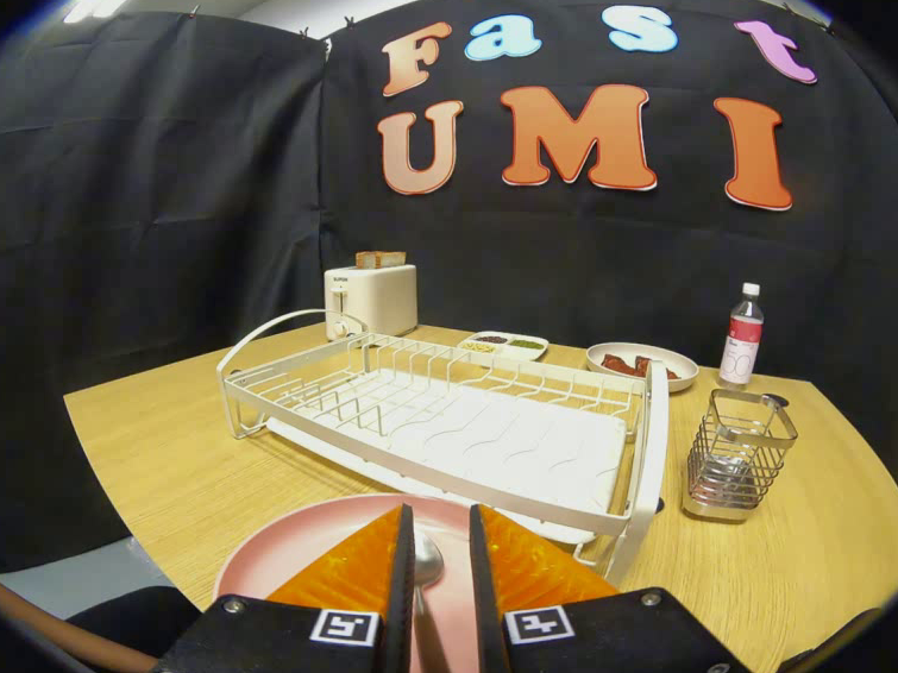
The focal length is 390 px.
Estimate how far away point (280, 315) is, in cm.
109.9
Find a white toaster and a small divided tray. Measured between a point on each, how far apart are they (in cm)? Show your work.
White toaster: pixel (371, 297), depth ≈ 68.4 cm
Small divided tray: pixel (503, 345), depth ≈ 70.8 cm
Gap across the image ≈ 25.8 cm
Depth gap = 70.8 - 68.4 = 2.4 cm
Distance = sqrt(gap across the image^2 + depth gap^2) = sqrt(25.8^2 + 2.4^2) = 25.9 cm
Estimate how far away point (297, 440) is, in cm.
37.0
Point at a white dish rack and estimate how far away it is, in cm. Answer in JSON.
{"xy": [657, 442], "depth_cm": 17.5}
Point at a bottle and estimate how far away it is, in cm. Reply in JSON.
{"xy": [741, 338], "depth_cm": 47.0}
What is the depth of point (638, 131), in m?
0.613
